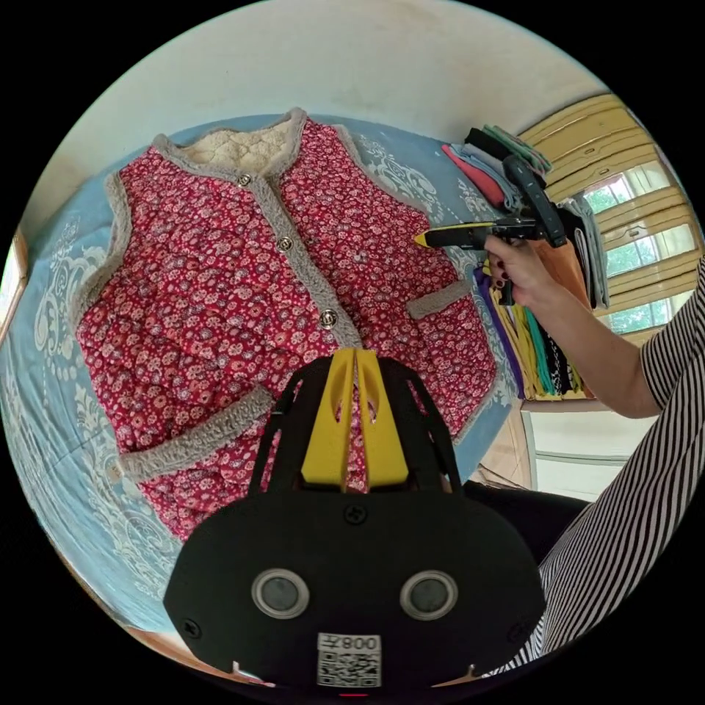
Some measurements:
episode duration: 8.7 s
10 centimeters — is the patterned cotton jacket at [279, 294] closer than that to the camera? Write 1 for yes and 0 for no.
0
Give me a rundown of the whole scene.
A red floral vest with grey fuzzy trim is laid out on a blue patterned sheet, with a black and yellow gripper in the foreground. On the right, a person in a striped top holds a second, similar gripper over the vest. Folded clothes and other colourful fabric items are stacked behind their hand, near a window.
Say which is nearer to the lens: the point at [521, 374] or the point at [358, 200].
The point at [358, 200].
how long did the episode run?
8.7 s
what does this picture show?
Two black and yellow grippers, one of them visibly hand-held, at a quilted floral vest spread on a blue sheet.
Compared with the point at [276, 387], is the point at [438, 296] closer to the camera? Write 1 for yes and 0 for no.
0
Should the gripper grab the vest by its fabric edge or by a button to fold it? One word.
Edge
